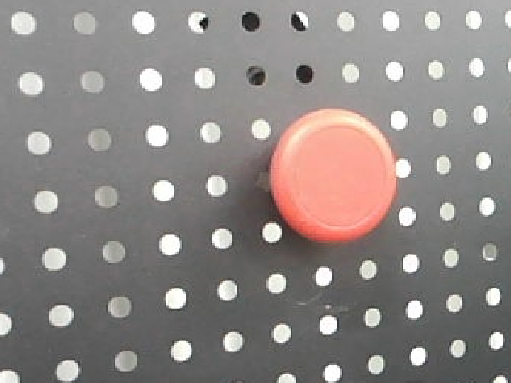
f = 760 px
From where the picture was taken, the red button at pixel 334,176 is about 0.225 meters away.
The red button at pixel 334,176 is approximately 0.038 meters in width.
